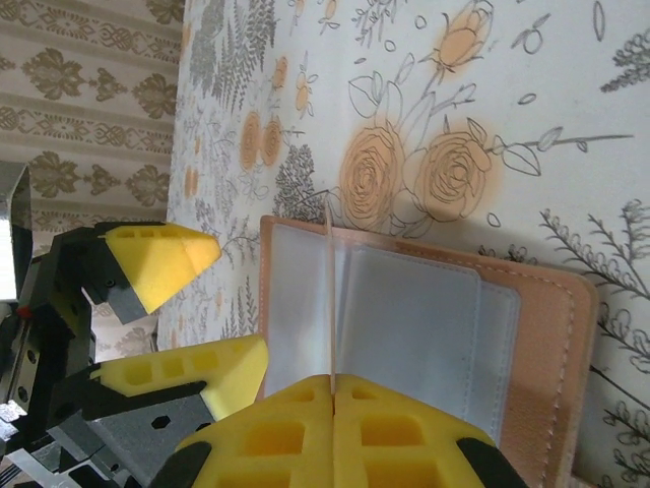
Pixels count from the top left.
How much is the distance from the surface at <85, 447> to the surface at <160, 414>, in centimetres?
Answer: 2.7 centimetres
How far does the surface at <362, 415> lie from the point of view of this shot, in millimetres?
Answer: 71 millimetres
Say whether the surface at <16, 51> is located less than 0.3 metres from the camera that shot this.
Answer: no
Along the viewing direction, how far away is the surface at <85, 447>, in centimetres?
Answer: 13.2 centimetres
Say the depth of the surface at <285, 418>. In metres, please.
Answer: 0.072 metres
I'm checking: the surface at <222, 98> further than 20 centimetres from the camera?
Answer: yes
